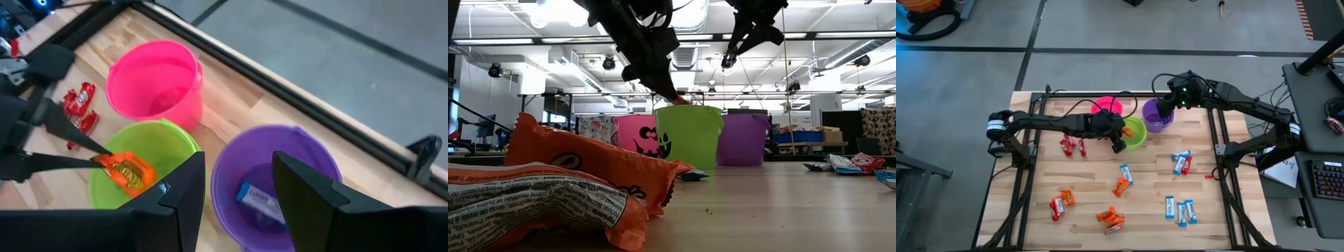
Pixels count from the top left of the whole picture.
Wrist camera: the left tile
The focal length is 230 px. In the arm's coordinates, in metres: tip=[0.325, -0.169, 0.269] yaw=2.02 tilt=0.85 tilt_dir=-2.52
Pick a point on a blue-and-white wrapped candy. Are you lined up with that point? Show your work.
Blue-and-white wrapped candy: pixel (258, 198)
Going straight down, the gripper lands at: (262, 216)
Error right in the picture ≈ -0.005 m
Error up in the picture ≈ 0.026 m
Picture right, in the arm's axes = (cos(yaw), sin(yaw)) = (cos(2.02), sin(2.02)) = (-0.434, 0.901)
Picture up, in the arm's axes = (-sin(yaw), cos(yaw)) = (-0.901, -0.434)
Move = error right × picture right + error up × picture up = -0.005 × (-0.434, 0.901) + 0.026 × (-0.901, -0.434) = (-0.021, -0.016) m
Goal = tip + move = (0.325, -0.169) + (-0.021, -0.016) = (0.304, -0.185) m
Distance to move = √((-0.021)² + (-0.016)²) = 0.026 m
Lined up (within 0.02 m)? 0.026 ≥ 0.02, so no
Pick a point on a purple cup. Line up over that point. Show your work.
Purple cup: pixel (256, 150)
Going straight down, the gripper lands at: (262, 216)
Error right in the picture ≈ -0.003 m
Error up in the picture ≈ 0.086 m
Picture right, in the arm's axes = (cos(yaw), sin(yaw)) = (cos(2.02), sin(2.02)) = (-0.434, 0.901)
Picture up, in the arm's axes = (-sin(yaw), cos(yaw)) = (-0.901, -0.434)
Move = error right × picture right + error up × picture up = -0.003 × (-0.434, 0.901) + 0.086 × (-0.901, -0.434) = (-0.076, -0.040) m
Goal = tip + move = (0.325, -0.169) + (-0.076, -0.040) = (0.249, -0.209) m
Distance to move = √((-0.076)² + (-0.040)²) = 0.086 m
Lined up to begin with (within 0.02 m)? 0.086 ≥ 0.02, so no
